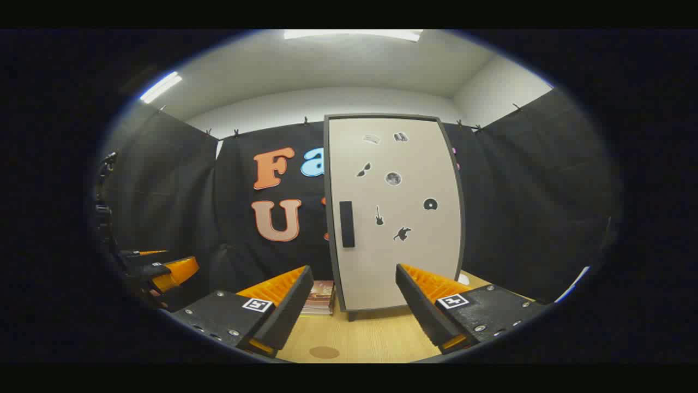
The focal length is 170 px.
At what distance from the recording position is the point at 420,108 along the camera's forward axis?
1038 millimetres

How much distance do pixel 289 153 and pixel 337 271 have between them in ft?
2.482

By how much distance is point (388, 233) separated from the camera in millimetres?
393

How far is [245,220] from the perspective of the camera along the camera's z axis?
2.795 feet

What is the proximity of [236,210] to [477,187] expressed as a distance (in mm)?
1670

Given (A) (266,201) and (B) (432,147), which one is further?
(A) (266,201)

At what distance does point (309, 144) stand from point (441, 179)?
0.741m

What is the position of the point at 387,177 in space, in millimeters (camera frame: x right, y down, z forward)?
(95, -90, 398)

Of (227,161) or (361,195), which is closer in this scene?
(361,195)

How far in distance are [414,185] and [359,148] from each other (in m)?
0.177

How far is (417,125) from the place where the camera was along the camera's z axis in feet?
1.294

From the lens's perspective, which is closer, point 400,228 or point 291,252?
point 400,228

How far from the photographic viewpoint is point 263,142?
82.0 cm

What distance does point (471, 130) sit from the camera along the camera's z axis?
92.4 cm

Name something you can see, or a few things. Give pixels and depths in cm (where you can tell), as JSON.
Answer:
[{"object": "tall cabinet", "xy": [398, 218], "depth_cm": 39.2}, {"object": "round brown coaster", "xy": [324, 352]}]

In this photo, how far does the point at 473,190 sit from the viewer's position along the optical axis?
37.34 inches

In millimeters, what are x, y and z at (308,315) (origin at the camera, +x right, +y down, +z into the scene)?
(-155, 460, 488)

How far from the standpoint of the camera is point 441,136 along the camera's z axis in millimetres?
389
